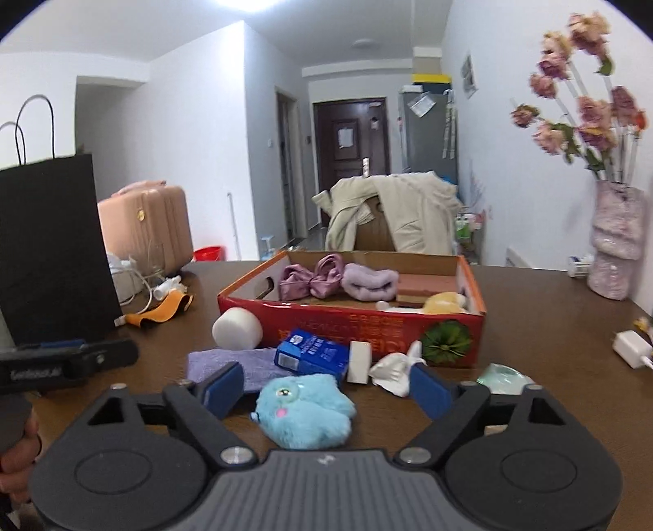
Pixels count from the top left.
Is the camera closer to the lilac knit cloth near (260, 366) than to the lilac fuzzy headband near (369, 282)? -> Yes.
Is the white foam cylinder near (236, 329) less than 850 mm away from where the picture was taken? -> Yes.
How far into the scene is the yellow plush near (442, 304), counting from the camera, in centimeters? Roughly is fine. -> 34 cm.
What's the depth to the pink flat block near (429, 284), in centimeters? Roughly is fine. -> 47 cm.
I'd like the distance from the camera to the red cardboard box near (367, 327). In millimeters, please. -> 326 mm.
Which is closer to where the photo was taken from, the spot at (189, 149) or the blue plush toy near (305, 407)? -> The blue plush toy near (305, 407).
